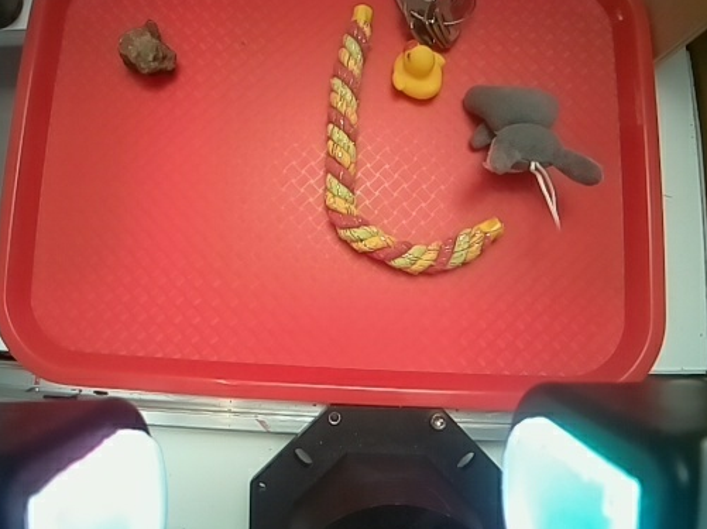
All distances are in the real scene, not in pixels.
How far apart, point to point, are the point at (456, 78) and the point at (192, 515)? ~326 mm.
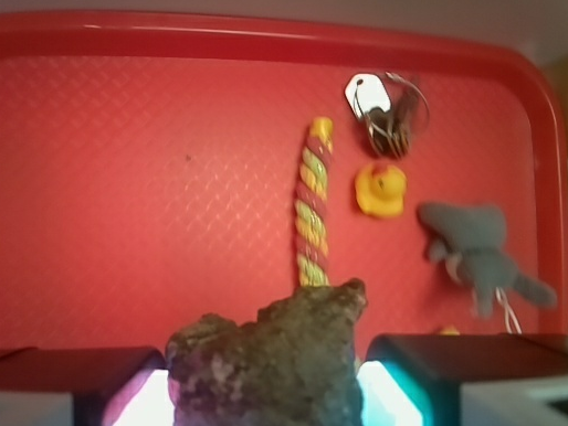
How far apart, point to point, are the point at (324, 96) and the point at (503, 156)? ~143 mm.
